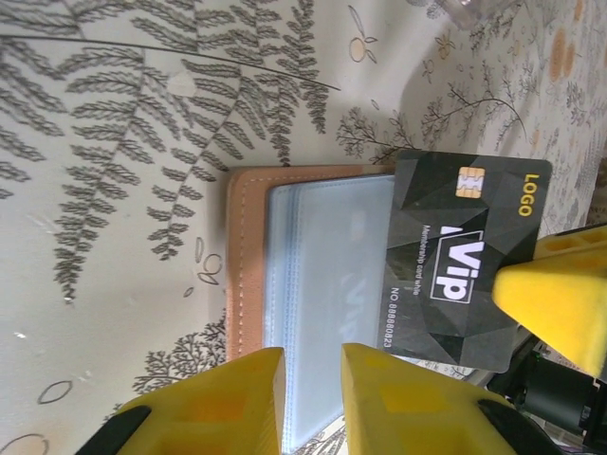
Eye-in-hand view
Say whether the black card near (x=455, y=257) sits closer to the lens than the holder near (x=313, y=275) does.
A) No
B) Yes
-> A
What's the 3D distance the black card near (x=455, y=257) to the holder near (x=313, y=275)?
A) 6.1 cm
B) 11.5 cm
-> A
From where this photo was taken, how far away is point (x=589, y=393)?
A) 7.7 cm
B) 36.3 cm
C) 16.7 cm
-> B
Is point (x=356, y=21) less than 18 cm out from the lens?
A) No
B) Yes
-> B
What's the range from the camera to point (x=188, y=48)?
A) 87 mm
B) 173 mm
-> A
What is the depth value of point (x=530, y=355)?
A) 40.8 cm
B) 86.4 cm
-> A
